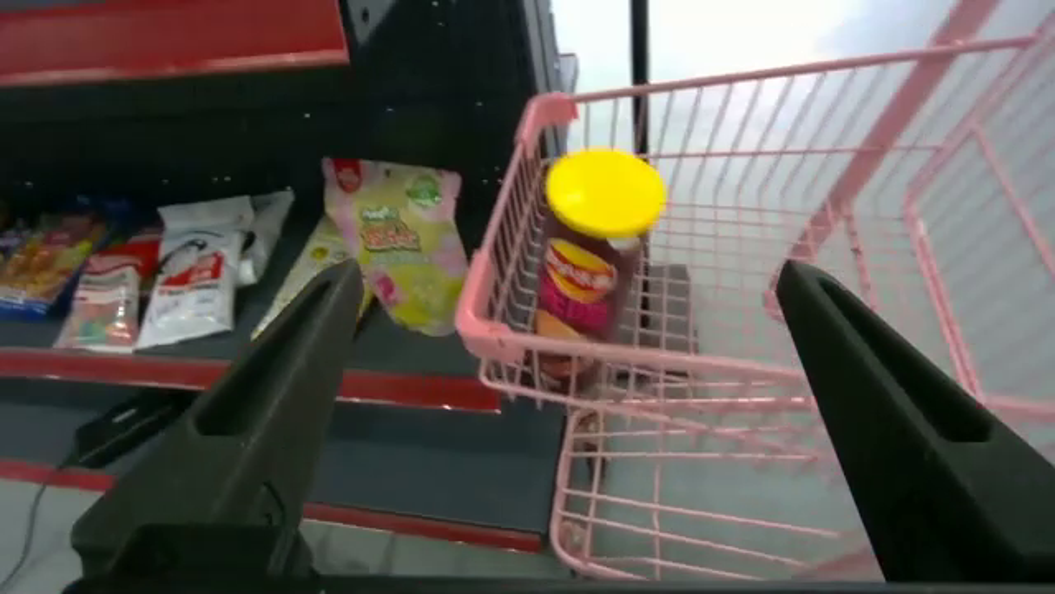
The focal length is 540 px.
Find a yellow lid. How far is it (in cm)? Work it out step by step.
Location: (605, 192)
Endpoints: (548, 193), (665, 193)
Size in pixels = 665 - 548 = 117 px
Physical size ≈ 6.6 cm
Distance = focal length × physical size / size in pixels = 540 × 6.6 / 117 = 30.5 cm
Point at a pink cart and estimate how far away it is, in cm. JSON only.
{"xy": [862, 165], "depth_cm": 58.4}
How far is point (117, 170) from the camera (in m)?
0.87
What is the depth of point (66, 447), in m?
1.11
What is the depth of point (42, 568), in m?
1.02
